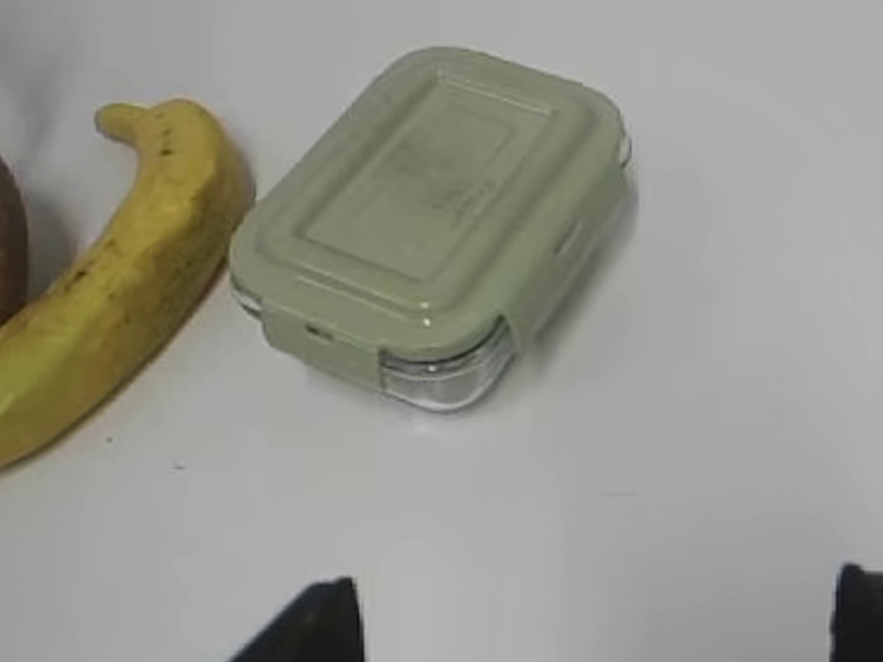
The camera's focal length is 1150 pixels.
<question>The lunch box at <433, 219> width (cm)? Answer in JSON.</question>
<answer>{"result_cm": 11.0}</answer>
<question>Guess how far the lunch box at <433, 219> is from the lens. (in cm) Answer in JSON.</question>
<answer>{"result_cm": 39.8}</answer>
